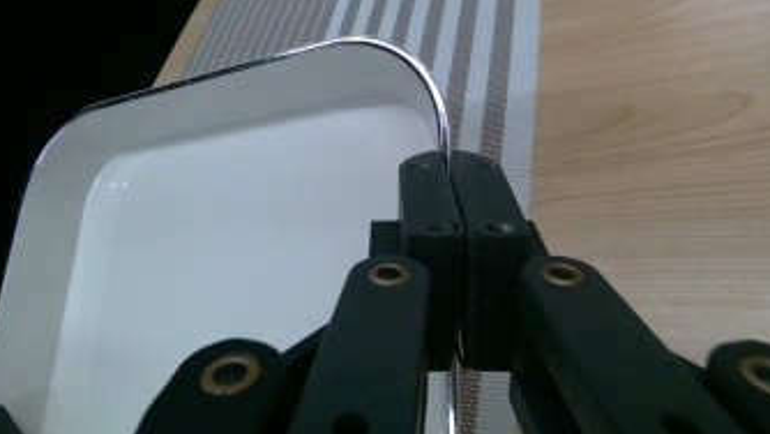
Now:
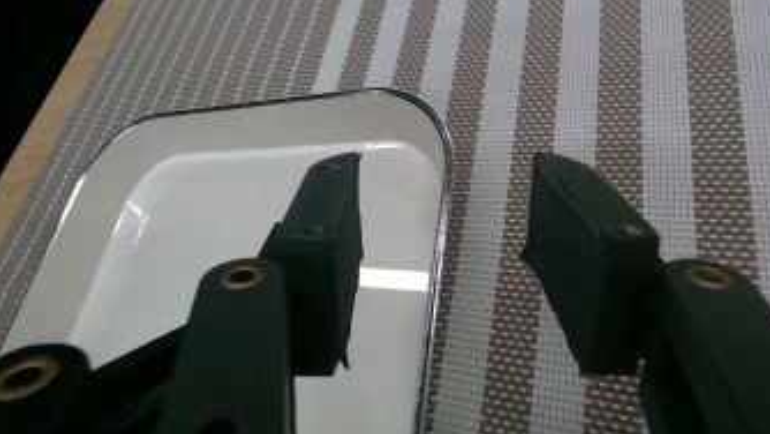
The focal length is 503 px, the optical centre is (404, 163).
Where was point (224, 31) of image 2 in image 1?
[268, 30]
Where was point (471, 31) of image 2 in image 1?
[402, 14]
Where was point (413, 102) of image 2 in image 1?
[368, 43]
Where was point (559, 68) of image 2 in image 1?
[440, 25]
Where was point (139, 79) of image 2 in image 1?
[216, 62]
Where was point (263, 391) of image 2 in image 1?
on the gripper
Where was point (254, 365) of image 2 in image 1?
on the gripper
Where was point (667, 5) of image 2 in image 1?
out of view
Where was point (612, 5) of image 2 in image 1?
out of view
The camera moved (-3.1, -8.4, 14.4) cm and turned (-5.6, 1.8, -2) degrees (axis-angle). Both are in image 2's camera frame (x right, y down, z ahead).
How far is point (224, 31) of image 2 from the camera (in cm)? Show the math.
Same point in image 1: (268, 30)
Lens distortion: small
With the camera's turn undone = (268, 30) rotated by (5.6, -1.8, 2) degrees = (252, -31)
Parallax in y = -31 - 31 = -62 px
Pixels from centre = -31 - 163 = -194 px
Depth = (focal length * move down - pixels from centre * move ahead) / parallax = (503 * (-8.4) - (-194) * 14.4) / (-62) = (-4225.2 - (-2793.6)) / (-62) = -1431.6 / (-62) = 23.1 cm
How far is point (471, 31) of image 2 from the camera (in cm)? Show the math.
Same point in image 1: (402, 14)
Lens distortion: small
With the camera's turn undone = (402, 14) rotated by (5.6, -1.8, 2) degrees = (392, -42)
Parallax in x = 392 - 471 = -79 px
Pixels from centre = 392 - 404 = -12 px
Depth = (focal length * move right - pixels from centre * move ahead) / parallax = (503 * (-3.1) - (-12) * 14.4) / (-79) = (-1559.3 - (-172.8)) / (-79) = -1386.5 / (-79) = 17.6 cm
